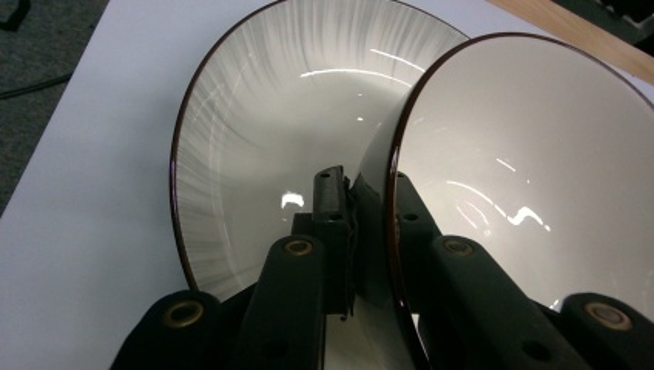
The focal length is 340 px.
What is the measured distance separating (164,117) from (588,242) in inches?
7.46

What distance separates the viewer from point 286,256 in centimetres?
6.8

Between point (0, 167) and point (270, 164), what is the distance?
29.95 inches

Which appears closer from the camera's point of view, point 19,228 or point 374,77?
point 19,228

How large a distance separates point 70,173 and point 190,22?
82mm

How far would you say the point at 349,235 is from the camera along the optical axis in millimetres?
82

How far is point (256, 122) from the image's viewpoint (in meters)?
0.127

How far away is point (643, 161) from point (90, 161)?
0.693ft

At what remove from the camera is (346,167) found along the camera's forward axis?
5.62 inches

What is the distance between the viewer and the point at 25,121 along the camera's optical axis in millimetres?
656

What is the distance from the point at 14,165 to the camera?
624 mm

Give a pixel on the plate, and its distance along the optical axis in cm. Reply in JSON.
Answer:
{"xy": [255, 131], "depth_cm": 12.6}

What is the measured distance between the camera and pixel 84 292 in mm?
99

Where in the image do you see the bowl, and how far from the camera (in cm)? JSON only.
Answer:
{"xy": [523, 168], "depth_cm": 16.2}

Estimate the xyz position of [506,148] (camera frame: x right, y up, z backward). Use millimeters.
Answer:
(85, 17, -159)

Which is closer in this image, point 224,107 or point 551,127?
point 224,107

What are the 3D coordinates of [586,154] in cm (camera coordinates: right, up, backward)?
(11.8, 1.4, -15.1)

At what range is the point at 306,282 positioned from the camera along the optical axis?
0.200ft

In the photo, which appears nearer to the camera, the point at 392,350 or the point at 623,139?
the point at 392,350
